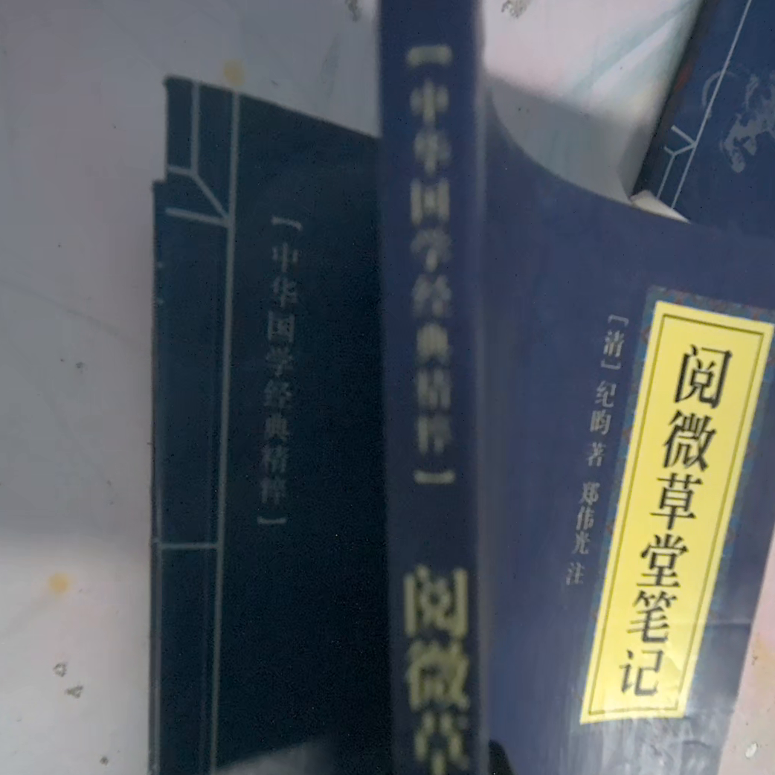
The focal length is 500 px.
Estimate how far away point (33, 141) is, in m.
0.101
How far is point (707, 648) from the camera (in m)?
0.124
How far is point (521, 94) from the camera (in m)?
0.131
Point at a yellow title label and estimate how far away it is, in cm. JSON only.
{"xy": [705, 363], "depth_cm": 10.9}
